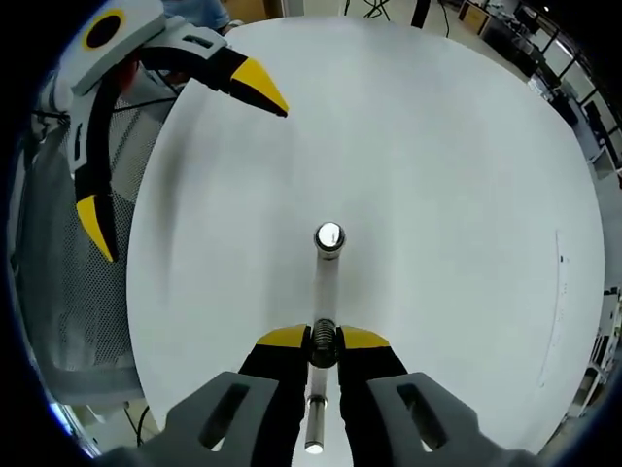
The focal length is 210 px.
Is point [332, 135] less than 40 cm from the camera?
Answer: yep
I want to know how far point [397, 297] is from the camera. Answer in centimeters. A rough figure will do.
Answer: About 14 cm.
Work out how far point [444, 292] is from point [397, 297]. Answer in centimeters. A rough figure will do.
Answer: roughly 4 cm
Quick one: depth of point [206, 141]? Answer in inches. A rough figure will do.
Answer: About 7 in from the camera.
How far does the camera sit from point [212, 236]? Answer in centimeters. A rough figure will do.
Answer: 16 cm.
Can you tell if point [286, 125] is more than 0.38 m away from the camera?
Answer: nope
